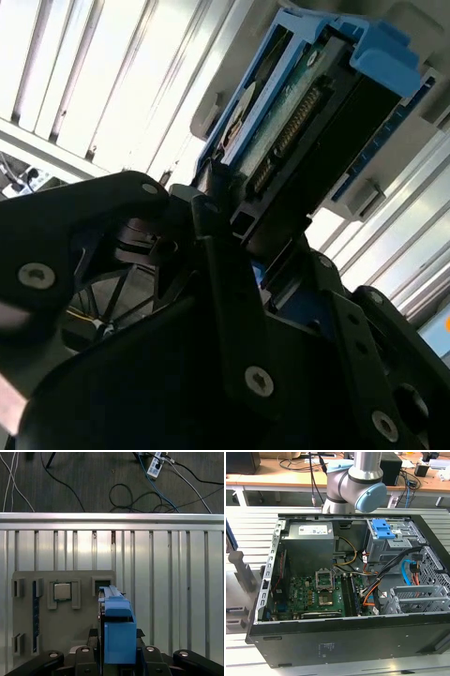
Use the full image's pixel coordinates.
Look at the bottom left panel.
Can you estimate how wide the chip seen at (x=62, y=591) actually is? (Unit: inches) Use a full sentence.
A gripper closing on the chip seen at (x=62, y=591) needs an opening of about 1.2 inches.

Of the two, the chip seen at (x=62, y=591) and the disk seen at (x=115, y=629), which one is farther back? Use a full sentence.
In this photo, of the chip seen at (x=62, y=591) and the disk seen at (x=115, y=629), the more distant one is the chip.

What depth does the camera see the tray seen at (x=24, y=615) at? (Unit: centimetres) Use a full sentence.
The distance between the lens and the tray seen at (x=24, y=615) is 36.8 centimetres.

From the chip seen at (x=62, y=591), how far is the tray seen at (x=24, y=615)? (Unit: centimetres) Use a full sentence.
The distance separating the chip seen at (x=62, y=591) and the tray seen at (x=24, y=615) is roughly 9.1 centimetres.

